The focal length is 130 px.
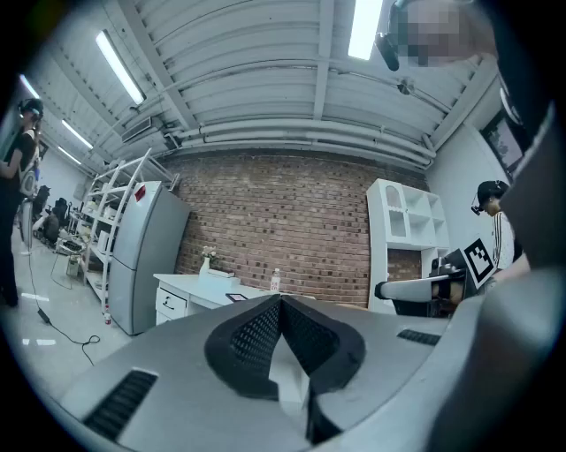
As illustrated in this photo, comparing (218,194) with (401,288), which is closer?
(401,288)

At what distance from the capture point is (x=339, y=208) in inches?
56.49

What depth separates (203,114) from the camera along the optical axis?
156.4cm

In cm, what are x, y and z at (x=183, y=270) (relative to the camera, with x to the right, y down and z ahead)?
(-118.6, 54.7, 131.8)

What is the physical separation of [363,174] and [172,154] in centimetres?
338.3

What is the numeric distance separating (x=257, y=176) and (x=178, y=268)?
1.533m

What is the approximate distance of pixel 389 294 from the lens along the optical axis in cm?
14.4

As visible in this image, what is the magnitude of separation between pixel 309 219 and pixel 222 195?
1122mm

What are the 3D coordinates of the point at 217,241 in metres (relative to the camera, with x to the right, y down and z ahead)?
(-0.750, 0.190, 1.407)

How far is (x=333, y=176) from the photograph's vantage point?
1.577 m

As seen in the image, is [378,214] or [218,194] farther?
[218,194]

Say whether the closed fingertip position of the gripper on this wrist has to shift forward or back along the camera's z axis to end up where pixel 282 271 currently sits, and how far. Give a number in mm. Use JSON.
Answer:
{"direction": "forward", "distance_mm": 1160}

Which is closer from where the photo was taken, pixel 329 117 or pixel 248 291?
pixel 248 291

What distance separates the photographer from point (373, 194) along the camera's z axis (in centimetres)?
124.9

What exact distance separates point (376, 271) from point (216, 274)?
148.8cm

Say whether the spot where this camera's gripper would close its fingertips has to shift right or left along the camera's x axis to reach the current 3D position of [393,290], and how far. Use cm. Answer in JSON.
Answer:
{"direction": "right", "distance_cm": 14.4}

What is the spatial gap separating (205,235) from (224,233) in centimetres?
24.9

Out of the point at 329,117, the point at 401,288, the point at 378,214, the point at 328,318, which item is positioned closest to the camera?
the point at 328,318

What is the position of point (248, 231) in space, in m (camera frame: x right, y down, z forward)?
(-0.386, 0.077, 1.419)

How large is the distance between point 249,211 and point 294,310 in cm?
147.3

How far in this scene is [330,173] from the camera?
1592 millimetres

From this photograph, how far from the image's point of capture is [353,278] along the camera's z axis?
1.199 meters

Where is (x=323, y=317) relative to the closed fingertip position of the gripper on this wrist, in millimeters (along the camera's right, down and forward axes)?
(15, 1, -43)

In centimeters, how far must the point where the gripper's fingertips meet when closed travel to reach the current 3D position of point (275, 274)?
92.7

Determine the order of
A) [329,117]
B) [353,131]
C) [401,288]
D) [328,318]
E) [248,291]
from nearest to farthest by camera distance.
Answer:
[328,318]
[401,288]
[248,291]
[353,131]
[329,117]

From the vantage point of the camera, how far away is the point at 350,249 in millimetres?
1290

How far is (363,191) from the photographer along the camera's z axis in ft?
4.885
